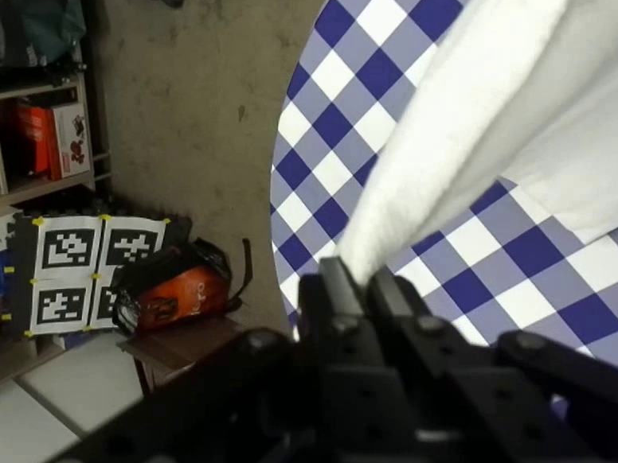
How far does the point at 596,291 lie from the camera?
1.953 ft

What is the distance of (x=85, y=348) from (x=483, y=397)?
8.209 ft

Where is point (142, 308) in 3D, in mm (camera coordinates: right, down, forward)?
(-532, 247, 1823)

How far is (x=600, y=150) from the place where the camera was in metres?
0.54

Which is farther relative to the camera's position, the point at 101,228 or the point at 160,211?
the point at 160,211

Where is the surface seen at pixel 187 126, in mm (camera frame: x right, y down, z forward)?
(-422, -366, 1989)

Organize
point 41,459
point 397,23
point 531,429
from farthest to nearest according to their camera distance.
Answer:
point 41,459
point 397,23
point 531,429

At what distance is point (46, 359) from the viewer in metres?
2.26

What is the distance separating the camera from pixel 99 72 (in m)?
2.18

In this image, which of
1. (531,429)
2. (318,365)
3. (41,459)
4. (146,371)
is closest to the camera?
(531,429)

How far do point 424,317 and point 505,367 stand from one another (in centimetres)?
2.9

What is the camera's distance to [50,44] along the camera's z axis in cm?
191.9

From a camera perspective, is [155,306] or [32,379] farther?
[32,379]

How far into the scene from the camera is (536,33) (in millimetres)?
135

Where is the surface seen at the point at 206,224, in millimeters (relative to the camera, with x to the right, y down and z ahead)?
(-373, -25, 2092)

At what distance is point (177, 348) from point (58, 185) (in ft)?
2.54

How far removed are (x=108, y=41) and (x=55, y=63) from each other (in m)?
0.21

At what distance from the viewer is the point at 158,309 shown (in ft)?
6.13

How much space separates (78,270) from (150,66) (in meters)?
0.80

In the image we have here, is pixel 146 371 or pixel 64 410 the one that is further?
pixel 146 371

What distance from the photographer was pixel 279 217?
0.81 metres

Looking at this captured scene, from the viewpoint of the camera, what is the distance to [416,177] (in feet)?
0.50

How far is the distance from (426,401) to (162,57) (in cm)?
201.0
